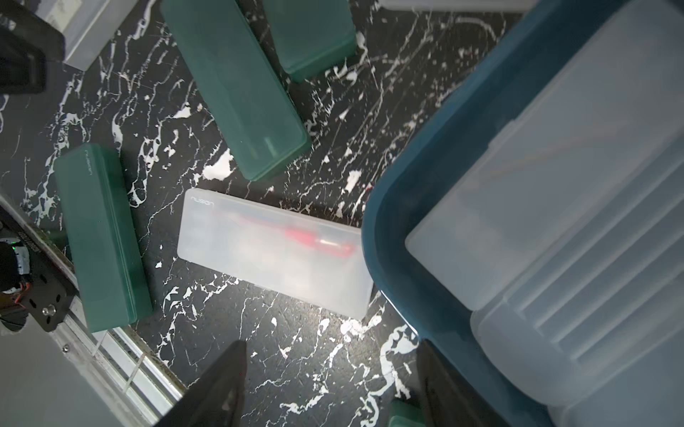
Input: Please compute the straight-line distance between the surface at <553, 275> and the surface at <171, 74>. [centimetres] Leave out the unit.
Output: 39.0
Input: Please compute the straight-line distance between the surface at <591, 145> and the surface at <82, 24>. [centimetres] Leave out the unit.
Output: 47.7
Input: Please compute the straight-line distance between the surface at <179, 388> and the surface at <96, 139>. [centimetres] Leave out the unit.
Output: 29.8
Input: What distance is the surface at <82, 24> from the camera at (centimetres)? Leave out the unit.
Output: 26.5
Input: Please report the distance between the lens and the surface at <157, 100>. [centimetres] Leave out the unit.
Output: 27.2
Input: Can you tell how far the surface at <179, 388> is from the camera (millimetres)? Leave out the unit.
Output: 275
